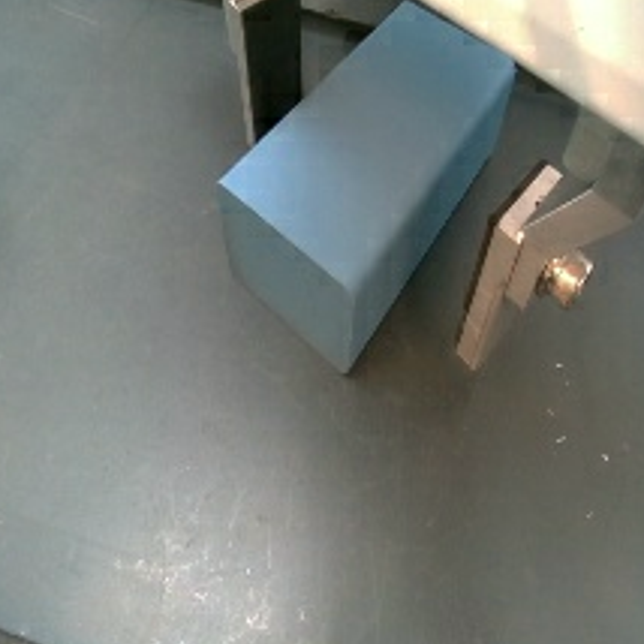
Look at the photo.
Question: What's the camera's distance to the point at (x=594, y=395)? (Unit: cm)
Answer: 14.2 centimeters

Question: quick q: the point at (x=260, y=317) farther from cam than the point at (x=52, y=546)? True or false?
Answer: True

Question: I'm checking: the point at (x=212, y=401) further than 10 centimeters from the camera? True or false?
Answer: True

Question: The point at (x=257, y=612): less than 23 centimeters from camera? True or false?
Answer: True

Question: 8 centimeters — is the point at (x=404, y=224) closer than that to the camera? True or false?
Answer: False

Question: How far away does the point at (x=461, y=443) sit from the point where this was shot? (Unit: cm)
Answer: 13.5 centimeters

